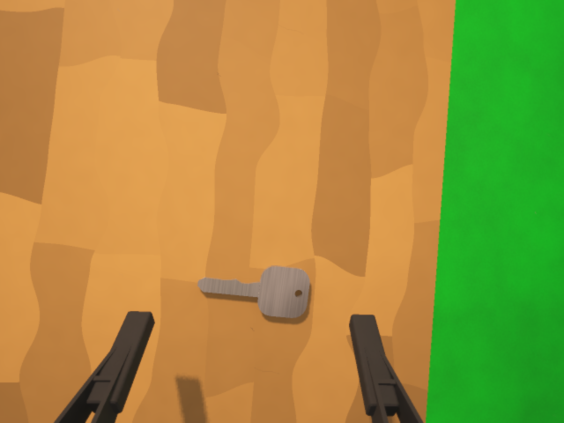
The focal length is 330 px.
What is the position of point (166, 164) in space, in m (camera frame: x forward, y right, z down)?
(0.167, -0.058, -0.024)

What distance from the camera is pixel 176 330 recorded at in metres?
0.168

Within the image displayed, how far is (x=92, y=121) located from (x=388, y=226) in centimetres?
16.1

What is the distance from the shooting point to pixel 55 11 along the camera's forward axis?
0.160 m

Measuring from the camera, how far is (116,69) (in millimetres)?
163

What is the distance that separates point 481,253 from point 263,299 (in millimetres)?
127

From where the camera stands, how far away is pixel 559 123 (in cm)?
19.5

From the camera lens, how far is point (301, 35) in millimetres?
175

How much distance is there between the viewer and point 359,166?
0.179 metres

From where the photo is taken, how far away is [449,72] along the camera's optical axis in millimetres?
185

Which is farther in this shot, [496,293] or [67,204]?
[496,293]

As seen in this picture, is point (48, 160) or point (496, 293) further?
point (496, 293)

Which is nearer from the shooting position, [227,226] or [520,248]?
[227,226]

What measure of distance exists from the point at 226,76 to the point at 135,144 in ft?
0.188

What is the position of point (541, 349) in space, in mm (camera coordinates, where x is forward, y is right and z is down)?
(195, 153, 81)

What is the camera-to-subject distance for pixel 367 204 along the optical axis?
0.180 m

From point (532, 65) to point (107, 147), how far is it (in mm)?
239

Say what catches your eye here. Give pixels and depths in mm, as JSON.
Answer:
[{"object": "key", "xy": [268, 290], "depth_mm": 170}]
